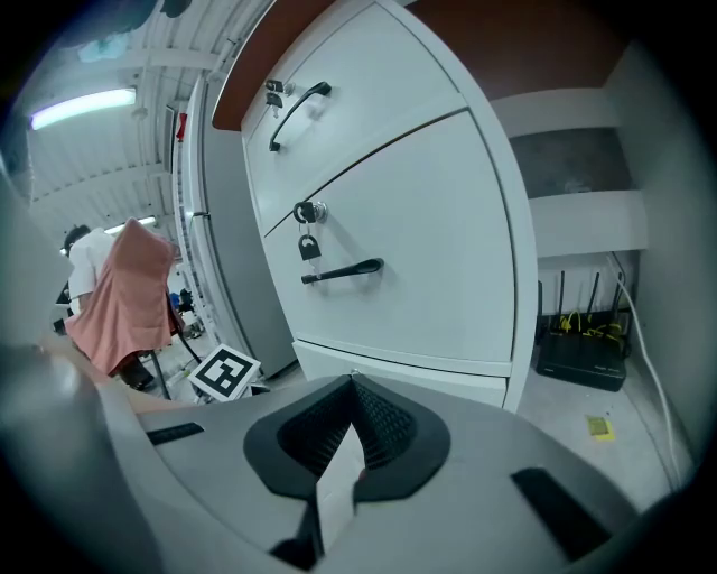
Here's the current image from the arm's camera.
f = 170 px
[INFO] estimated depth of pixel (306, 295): 8.5 inches.
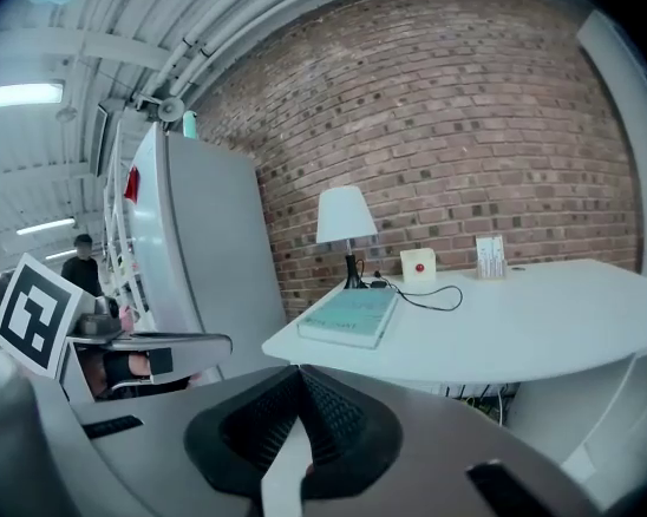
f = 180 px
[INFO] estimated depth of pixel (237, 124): 37.9 inches.
